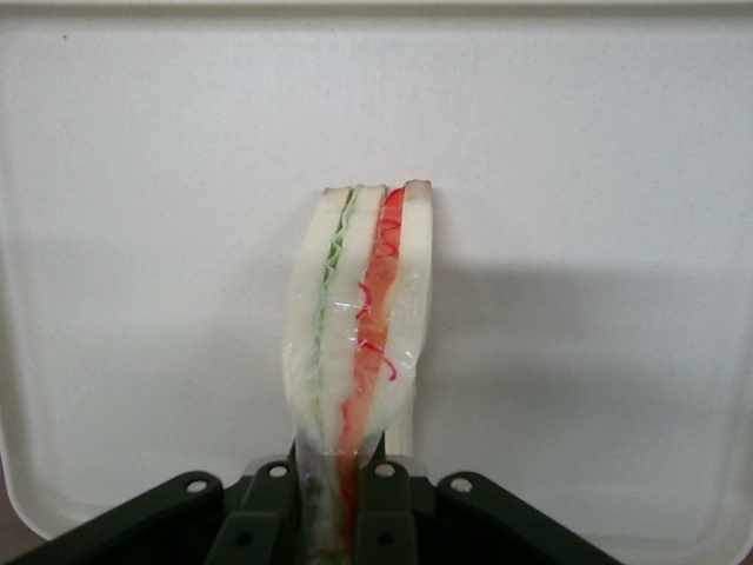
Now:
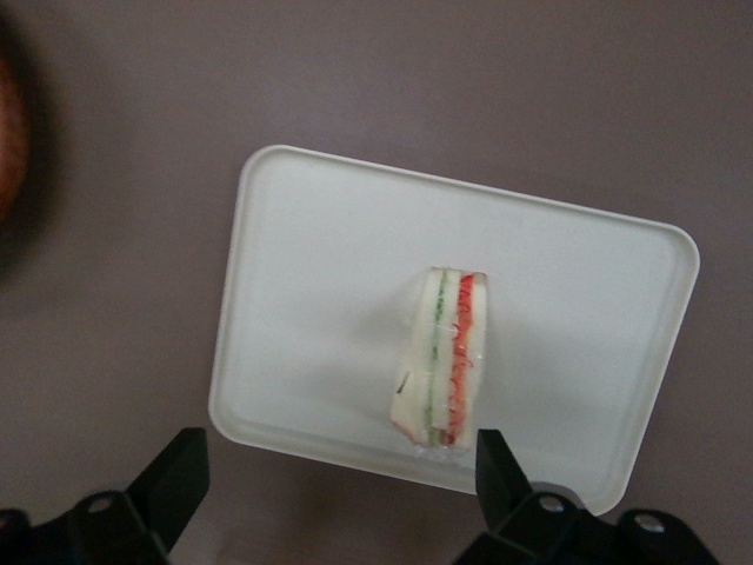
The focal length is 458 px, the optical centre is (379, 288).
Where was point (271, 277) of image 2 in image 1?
[55, 259]
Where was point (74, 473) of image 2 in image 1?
out of view
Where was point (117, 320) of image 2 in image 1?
out of view
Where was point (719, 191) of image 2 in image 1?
out of view
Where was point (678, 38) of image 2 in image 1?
out of view
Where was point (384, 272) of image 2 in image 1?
[244, 213]
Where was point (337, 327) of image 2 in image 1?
[189, 327]
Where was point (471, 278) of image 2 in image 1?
[401, 194]
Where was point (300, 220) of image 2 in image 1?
[75, 146]
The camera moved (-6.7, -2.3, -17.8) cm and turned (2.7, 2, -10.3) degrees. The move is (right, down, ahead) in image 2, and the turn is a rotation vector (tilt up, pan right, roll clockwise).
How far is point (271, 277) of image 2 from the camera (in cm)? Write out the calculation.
In image 1: (55, 259)
Lens distortion: small
Without the rotation = (55, 259) rotated by (-2.7, -2, 10.3) degrees = (41, 220)
Disparity in x = 41 − 271 = -230 px
Pixels from centre = 41 − 379 = -338 px
Depth = (focal length × move right − pixels from centre × move ahead) ÷ disparity = (458 × (-6.7) − (-338) × (-17.8)) ÷ (-230) = (-3068.6 − 6016.4) ÷ (-230) = -9085 ÷ (-230) = 39.5 cm
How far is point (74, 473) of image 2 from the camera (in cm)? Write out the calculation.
In image 1: out of view, so can't triangulate
Depth ≈ 43.9 cm
